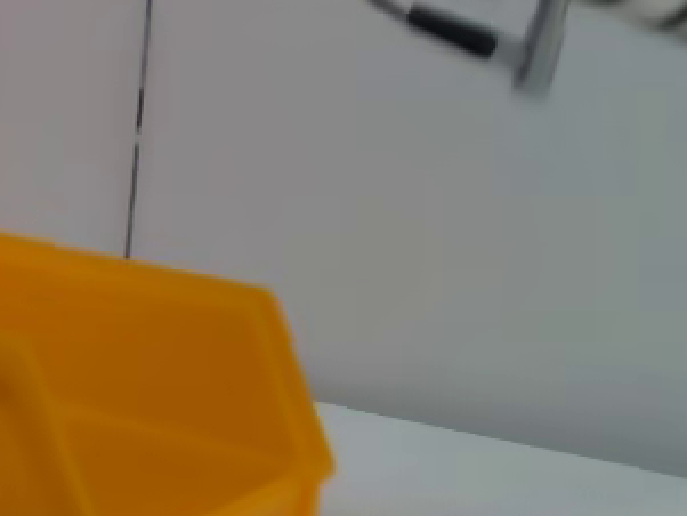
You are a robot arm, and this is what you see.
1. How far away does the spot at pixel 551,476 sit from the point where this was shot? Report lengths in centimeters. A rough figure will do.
Around 73 centimeters.
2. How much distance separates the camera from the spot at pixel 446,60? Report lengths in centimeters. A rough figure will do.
Roughly 79 centimeters from the viewpoint.
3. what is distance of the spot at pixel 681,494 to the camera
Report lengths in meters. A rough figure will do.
The depth is 0.72 meters.
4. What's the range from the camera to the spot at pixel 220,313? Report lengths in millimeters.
Its depth is about 510 millimeters.
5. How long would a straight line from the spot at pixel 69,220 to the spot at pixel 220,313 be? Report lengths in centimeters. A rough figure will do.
Around 37 centimeters, point to point.
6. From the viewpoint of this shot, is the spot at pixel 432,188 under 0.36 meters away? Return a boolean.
false
